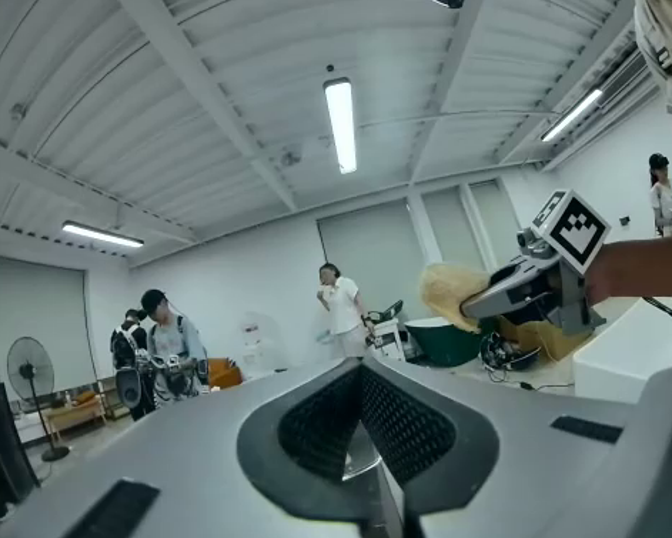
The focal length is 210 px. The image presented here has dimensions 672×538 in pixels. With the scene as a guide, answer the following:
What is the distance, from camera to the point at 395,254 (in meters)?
3.46

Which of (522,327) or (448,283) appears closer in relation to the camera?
(448,283)

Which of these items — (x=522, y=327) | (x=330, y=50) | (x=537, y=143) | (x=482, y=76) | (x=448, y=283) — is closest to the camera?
(x=448, y=283)

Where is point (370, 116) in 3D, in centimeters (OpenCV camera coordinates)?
(33.8, -160.5, 191.1)

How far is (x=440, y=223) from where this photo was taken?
11.039 feet

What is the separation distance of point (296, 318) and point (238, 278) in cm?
121.6

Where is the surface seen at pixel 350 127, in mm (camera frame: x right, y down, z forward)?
(106, -1217, 1618)

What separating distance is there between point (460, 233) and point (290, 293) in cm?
304.7

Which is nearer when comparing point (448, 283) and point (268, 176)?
point (448, 283)

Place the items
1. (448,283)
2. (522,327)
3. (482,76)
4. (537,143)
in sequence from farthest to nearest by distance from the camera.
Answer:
(537,143), (522,327), (482,76), (448,283)

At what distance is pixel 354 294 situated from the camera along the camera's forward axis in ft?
8.10

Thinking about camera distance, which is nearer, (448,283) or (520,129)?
(448,283)

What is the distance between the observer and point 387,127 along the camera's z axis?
2.15m

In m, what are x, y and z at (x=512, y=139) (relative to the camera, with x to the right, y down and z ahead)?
(2.853, -2.074, 2.433)

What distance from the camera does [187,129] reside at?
1.53 m

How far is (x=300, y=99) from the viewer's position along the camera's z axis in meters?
1.55

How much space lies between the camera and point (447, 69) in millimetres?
1283

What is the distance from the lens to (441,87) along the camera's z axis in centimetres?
149.4

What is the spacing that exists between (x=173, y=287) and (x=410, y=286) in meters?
4.38

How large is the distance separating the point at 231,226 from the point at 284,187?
136.2 cm

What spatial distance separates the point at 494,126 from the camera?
222.7 centimetres

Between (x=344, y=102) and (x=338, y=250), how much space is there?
2.44 m

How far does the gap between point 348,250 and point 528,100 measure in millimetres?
3514
